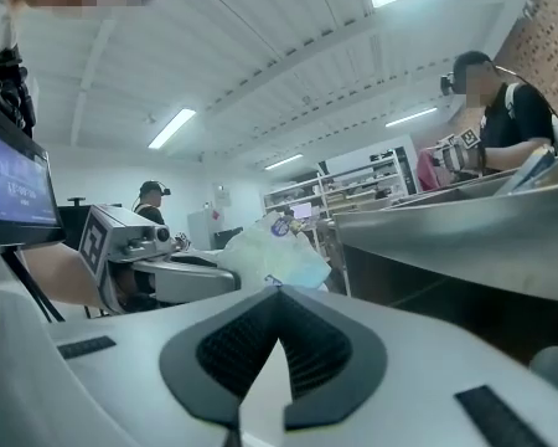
In this picture, how far from the camera is the spot at (x=309, y=93) in m?
Answer: About 2.35 meters
Estimate, in the real 3D scene, the distance from the spot at (x=288, y=107) to the spot at (x=231, y=60). (Unit: m)
Answer: About 1.32 meters
How far from the camera would you say the spot at (x=303, y=191) is in m?
Answer: About 4.24 meters
Where along the depth axis is the spot at (x=288, y=107), counting from the camera in m?
Answer: About 2.63 meters
